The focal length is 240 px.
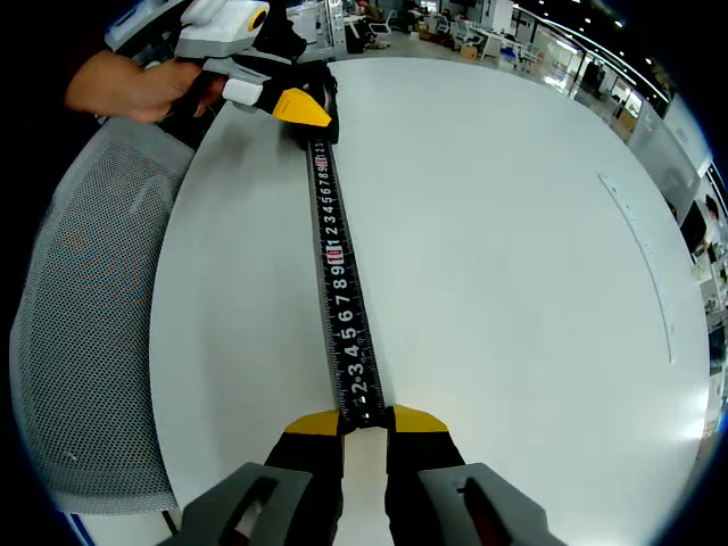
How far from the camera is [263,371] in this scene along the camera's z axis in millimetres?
137

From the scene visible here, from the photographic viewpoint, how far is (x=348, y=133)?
8.32 inches

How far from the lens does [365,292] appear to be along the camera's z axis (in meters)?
0.151

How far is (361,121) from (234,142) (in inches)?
6.37

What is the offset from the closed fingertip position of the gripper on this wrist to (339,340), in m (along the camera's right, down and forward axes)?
(-0.018, -0.035, -0.005)

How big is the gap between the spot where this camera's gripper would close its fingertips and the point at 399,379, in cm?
1.9

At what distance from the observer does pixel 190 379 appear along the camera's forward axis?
0.446 feet

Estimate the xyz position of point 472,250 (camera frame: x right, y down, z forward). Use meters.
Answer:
(0.075, -0.027, 0.157)

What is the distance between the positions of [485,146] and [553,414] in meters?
0.250

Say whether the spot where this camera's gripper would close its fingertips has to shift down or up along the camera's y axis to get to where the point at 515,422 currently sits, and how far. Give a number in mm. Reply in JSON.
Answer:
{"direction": "down", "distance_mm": 24}

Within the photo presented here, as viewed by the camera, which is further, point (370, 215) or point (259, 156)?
point (259, 156)

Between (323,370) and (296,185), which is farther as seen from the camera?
(296,185)

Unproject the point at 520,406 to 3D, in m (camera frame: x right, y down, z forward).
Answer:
(0.099, 0.076, 0.119)

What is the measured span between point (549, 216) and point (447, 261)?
0.121 metres

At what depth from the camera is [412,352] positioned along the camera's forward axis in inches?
5.39

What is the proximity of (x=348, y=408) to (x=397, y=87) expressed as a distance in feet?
1.212

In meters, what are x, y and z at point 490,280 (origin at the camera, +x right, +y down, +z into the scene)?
(0.084, -0.006, 0.149)

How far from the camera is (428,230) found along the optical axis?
0.164 metres

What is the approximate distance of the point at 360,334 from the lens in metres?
0.123

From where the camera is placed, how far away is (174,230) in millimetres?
188

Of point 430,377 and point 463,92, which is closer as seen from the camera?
point 430,377

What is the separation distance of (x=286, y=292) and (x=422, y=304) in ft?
0.292

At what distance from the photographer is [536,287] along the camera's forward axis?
5.67 inches

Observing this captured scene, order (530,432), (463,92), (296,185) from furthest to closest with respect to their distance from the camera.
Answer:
(463,92) → (296,185) → (530,432)

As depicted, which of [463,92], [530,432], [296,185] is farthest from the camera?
[463,92]

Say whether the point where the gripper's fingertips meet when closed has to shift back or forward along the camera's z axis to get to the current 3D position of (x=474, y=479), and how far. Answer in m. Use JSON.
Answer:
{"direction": "back", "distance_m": 0.080}

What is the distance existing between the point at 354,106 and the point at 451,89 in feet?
0.505
